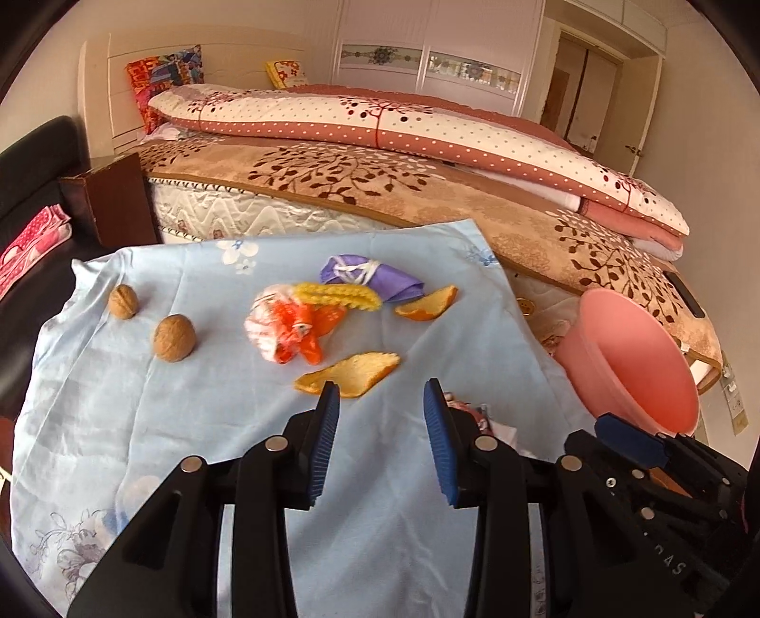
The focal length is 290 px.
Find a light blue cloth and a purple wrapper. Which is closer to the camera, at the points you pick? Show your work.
Light blue cloth: at (404, 554), depth ≈ 12.2 cm
Purple wrapper: at (394, 286), depth ≈ 25.3 cm
Depths: 12.2 < 25.3
Closer: light blue cloth
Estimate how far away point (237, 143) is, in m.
0.621
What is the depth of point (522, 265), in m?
0.413
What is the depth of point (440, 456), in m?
0.084
